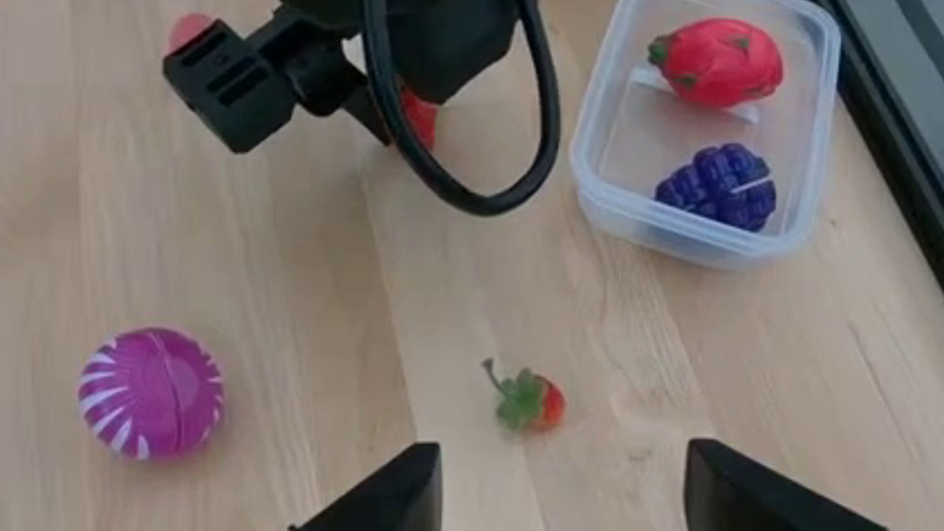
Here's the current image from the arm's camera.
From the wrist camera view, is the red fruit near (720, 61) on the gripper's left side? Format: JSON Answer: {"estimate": false}
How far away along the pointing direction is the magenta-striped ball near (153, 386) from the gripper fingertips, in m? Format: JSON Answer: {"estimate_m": 0.168}
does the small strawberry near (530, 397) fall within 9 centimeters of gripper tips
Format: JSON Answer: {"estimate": false}
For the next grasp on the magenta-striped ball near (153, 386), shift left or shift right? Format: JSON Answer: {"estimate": "left"}
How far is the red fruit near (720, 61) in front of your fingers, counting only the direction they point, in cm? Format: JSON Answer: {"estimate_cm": 32.3}
